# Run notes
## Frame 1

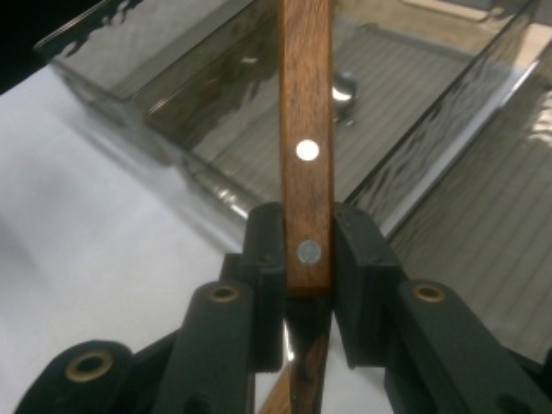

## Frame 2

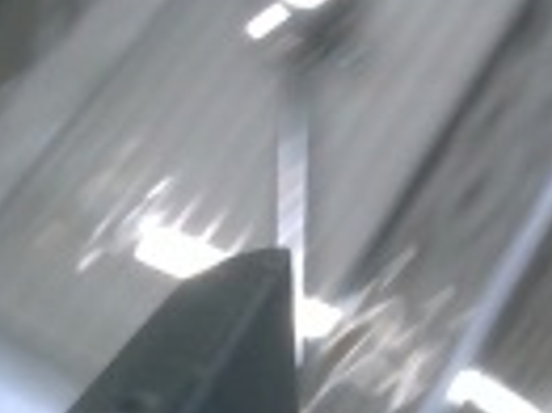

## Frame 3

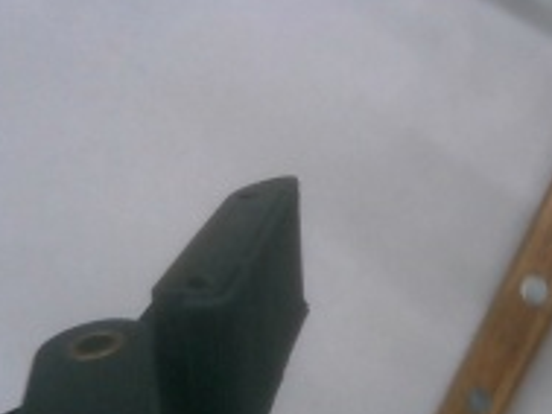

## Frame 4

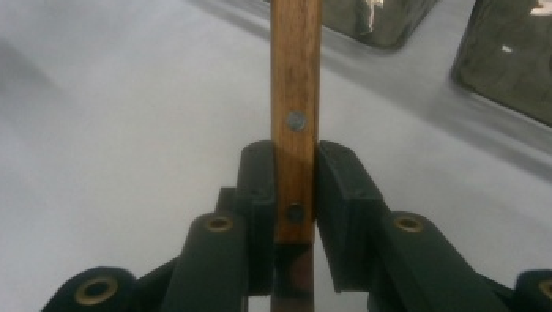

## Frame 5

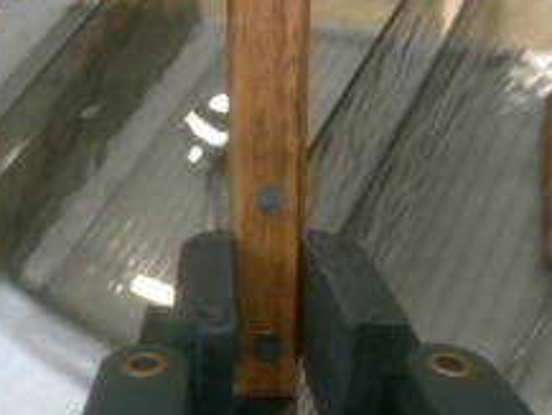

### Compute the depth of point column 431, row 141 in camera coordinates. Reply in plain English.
Estimated at 0.27 m.

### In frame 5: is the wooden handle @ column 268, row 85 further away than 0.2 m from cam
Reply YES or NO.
NO

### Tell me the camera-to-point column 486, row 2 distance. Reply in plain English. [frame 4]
That's 0.13 m.

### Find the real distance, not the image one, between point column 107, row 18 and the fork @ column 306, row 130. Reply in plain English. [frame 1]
Looks like 0.37 m.

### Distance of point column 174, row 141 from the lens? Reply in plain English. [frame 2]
I'd say 0.30 m.

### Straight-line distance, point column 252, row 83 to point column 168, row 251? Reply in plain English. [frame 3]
Estimated: 0.05 m.

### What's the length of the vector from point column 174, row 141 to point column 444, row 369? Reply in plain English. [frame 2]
Looks like 0.11 m.

